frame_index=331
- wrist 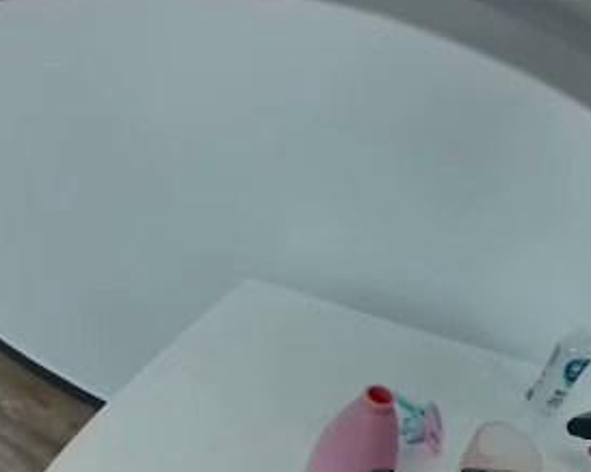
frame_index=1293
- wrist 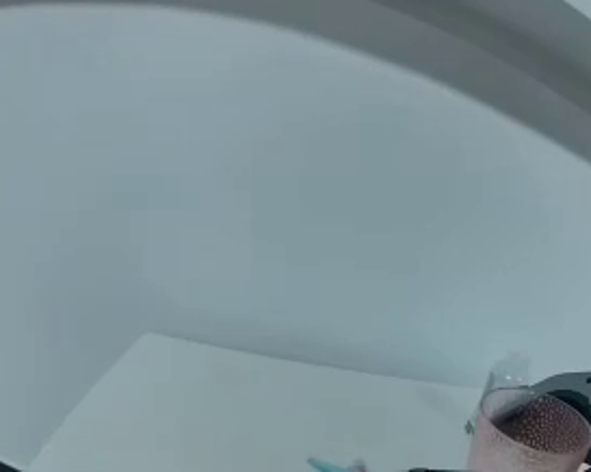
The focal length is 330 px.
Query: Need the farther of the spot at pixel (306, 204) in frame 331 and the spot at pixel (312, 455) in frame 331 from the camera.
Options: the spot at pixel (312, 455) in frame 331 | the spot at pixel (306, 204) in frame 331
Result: the spot at pixel (306, 204) in frame 331
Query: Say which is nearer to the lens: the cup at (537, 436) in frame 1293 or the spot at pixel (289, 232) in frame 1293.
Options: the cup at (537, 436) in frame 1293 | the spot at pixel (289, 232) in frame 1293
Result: the cup at (537, 436) in frame 1293
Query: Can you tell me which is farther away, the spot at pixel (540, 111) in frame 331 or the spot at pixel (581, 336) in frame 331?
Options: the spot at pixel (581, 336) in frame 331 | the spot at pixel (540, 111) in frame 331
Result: the spot at pixel (540, 111) in frame 331
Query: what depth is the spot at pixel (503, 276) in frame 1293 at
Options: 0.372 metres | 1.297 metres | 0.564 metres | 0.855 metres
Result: 0.564 metres
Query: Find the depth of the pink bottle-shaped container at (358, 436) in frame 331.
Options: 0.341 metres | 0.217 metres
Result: 0.217 metres
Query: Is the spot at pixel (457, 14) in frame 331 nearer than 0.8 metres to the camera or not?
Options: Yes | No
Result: Yes
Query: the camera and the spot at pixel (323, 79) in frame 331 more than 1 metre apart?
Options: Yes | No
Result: No
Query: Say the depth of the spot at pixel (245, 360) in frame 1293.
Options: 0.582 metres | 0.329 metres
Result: 0.582 metres
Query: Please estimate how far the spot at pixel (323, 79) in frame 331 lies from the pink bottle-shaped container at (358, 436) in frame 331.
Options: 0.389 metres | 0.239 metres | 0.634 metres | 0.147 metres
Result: 0.634 metres
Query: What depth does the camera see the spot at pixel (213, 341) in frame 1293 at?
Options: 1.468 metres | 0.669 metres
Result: 0.669 metres
